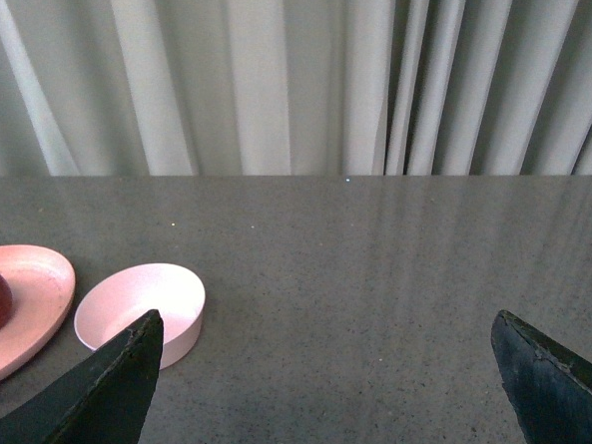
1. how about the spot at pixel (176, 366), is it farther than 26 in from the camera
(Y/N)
N
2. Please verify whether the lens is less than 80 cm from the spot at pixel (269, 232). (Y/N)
Y
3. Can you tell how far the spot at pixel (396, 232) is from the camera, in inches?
I'd say 22.6 in.
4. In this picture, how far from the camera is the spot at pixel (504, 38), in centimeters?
60.1 cm from the camera.
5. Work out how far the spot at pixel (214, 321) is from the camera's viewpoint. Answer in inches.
About 16.7 in.
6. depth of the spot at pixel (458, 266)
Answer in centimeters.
That's 50.3 cm.
